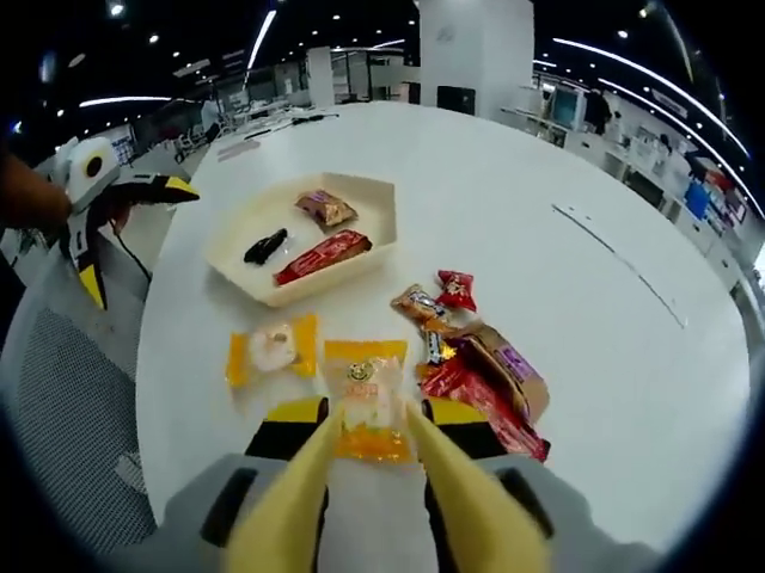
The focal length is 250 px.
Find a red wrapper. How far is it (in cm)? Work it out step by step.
Position in the image: (347, 244)
Edges: (276, 273), (364, 236)
Span in pixels = √((364 - 276)² + (273 - 236)²) = 95 px
Real span ≈ 8.6 cm
Depth = focal length × real span / span in pixels = 250 × 8.6 / 95 = 22.6 cm
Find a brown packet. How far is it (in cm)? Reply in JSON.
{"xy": [490, 346], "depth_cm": 14.4}
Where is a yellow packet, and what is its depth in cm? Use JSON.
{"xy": [275, 346], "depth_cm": 15.5}
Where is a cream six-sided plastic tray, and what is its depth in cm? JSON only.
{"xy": [271, 209], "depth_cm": 29.6}
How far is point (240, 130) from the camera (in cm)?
100.5
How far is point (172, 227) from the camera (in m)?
0.336
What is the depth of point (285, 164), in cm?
46.1
